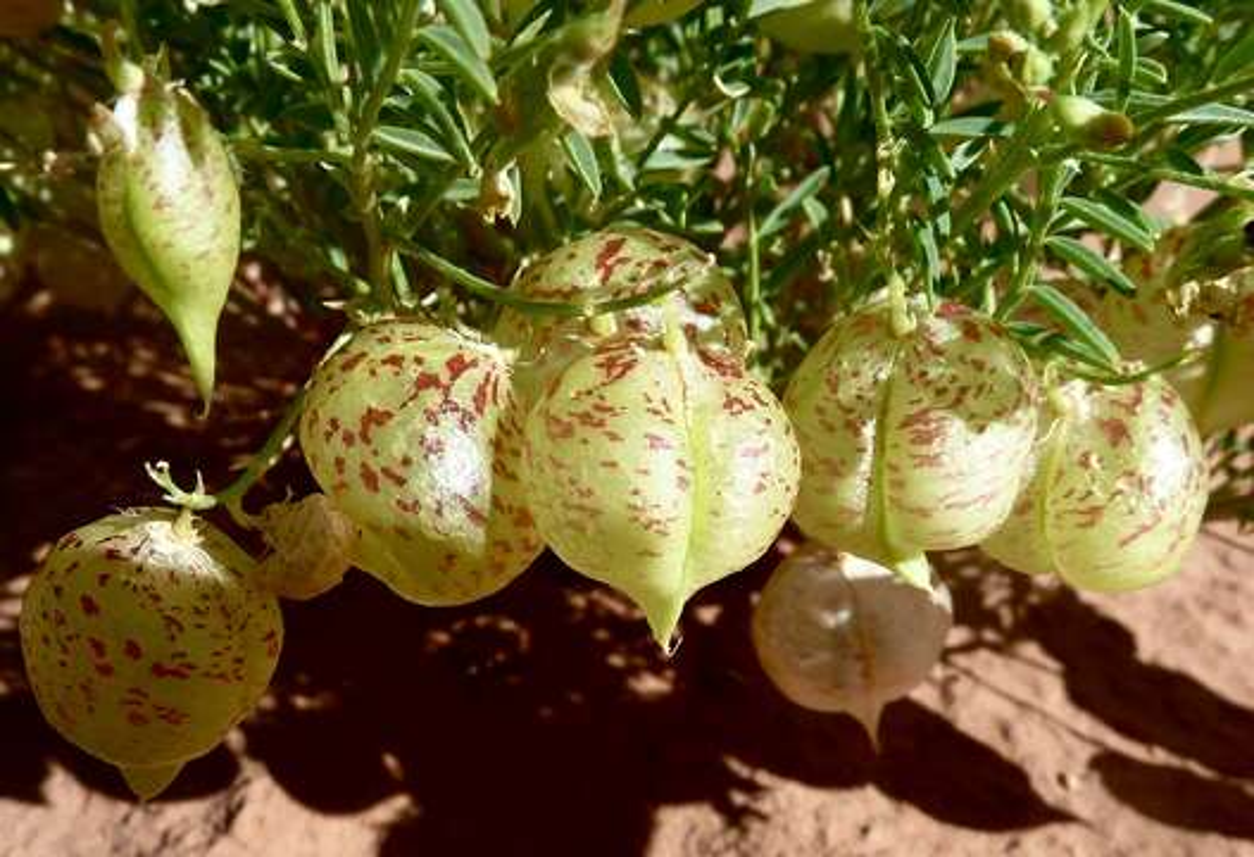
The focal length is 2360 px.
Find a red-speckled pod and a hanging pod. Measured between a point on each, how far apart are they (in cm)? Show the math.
Red-speckled pod: at (660, 472), depth ~ 16.3 cm
Hanging pod: at (172, 213), depth ~ 15.8 cm
Gap across the image ~ 3.7 cm
Depth gap = 16.3 - 15.8 = 0.5 cm
Total distance = sqrt(gap across the image**2 + depth gap**2) = sqrt(3.7**2 + 0.5**2) = 3.7 cm
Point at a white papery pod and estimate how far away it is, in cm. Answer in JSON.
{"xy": [848, 632], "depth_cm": 22.8}
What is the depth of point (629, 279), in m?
0.174
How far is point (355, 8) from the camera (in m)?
0.177
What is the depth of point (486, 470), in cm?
17.0
